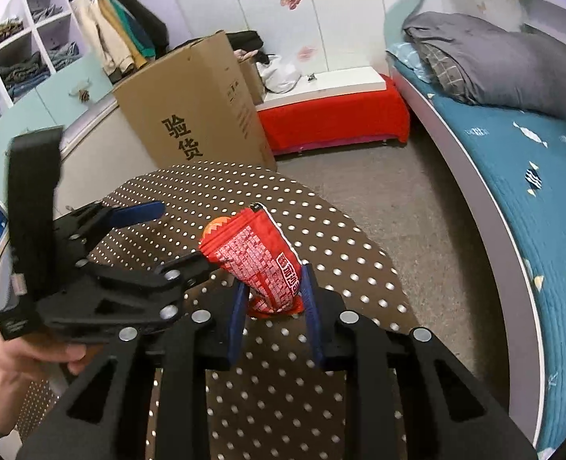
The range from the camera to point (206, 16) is 94.2 centimetres.
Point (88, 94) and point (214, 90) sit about 57.6 centimetres from each other.
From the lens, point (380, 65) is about 113.4 centimetres away.
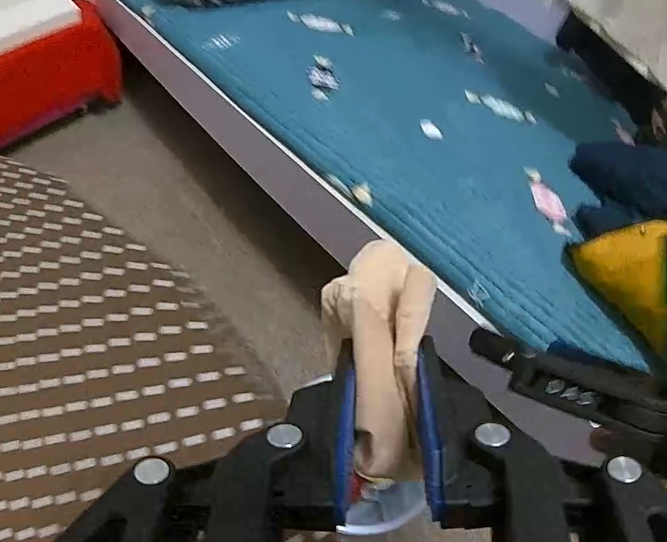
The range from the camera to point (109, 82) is 117.9 centimetres.
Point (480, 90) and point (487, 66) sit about 16.9 centimetres from each other.
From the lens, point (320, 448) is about 7.9 centimetres away.
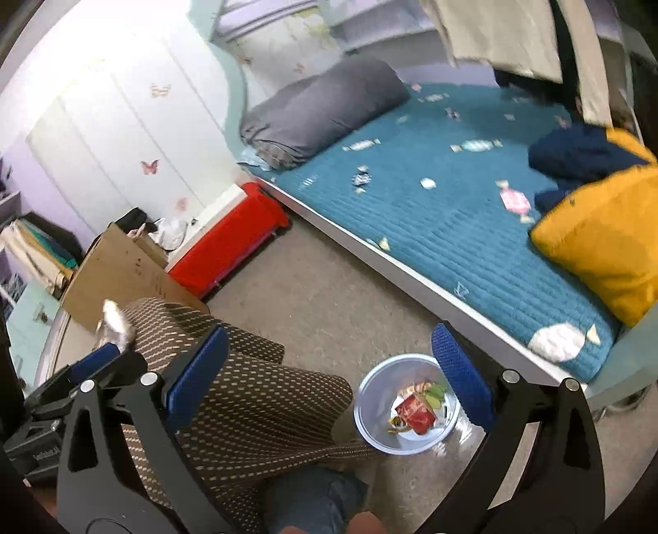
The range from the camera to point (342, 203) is 78.6 centimetres.
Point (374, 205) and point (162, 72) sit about 158.0 centimetres from each other.
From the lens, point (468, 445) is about 50.3 centimetres away.
